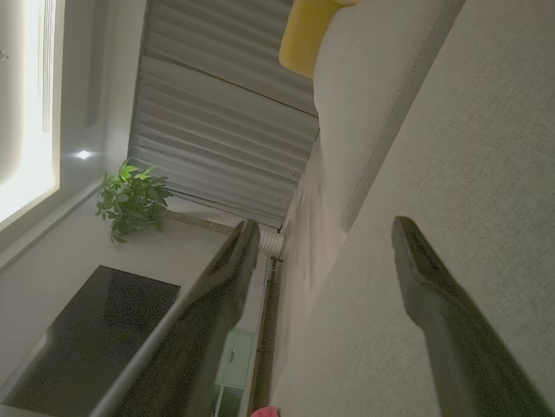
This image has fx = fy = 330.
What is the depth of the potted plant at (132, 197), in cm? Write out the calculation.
Physical size ≈ 78.7 cm
Edges: (123, 242), (139, 169)
Apparent size = √((139 - 123)² + (242 - 169)²) = 75 px
Distance = focal length × physical size / apparent size = 330 × 78.7 / 75 = 346.3 cm
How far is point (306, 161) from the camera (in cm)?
405.5
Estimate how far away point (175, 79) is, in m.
3.621
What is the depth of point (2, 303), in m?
2.357
